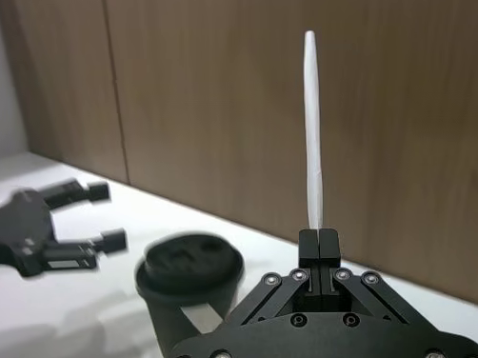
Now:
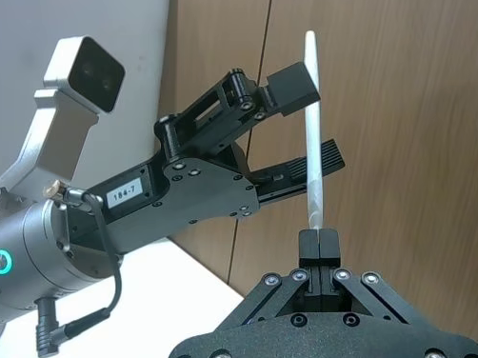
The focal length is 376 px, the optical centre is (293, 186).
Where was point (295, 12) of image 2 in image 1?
out of view
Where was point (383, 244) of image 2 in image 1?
[246, 103]
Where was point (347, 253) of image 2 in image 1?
[219, 121]
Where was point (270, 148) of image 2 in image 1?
[127, 36]
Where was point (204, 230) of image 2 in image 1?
[87, 140]
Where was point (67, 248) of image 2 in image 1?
out of view
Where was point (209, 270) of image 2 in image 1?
[105, 178]
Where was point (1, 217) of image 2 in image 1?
out of view
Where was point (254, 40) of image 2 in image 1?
out of view
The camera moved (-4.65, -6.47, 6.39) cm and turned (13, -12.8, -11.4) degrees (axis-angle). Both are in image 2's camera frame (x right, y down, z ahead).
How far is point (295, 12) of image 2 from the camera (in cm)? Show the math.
Same point in image 1: out of view, so can't triangulate
Estimated depth ≈ 52.7 cm
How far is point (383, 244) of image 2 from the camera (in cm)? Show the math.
Same point in image 1: (246, 103)
Lens distortion: small
Corrected for the turn = (246, 103) rotated by (-13, 12.8, 11.4) degrees = (339, 190)
Parallax in y = 190 − 244 = -54 px
Pixels from centre = 190 − 186 = 4 px
Depth = (focal length × move down − pixels from centre × move ahead) / parallax = (376 × (-6.47) − 4 × 6.39) / (-54) = (-2432.72 − 25.56) / (-54) = -2458.28 / (-54) = 45.5 cm
